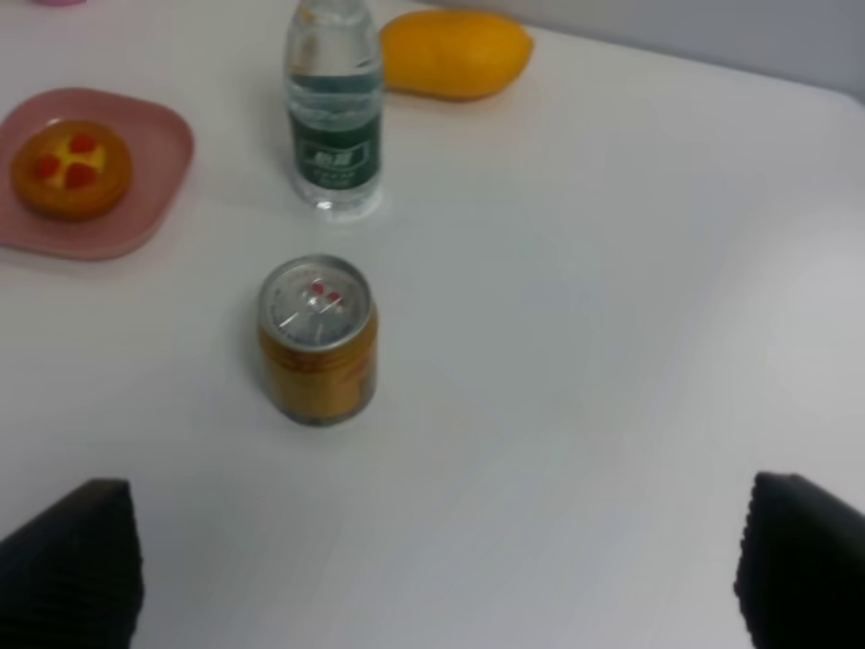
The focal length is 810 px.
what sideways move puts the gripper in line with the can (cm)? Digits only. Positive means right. -6.2
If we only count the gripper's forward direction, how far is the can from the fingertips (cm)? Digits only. 29.9
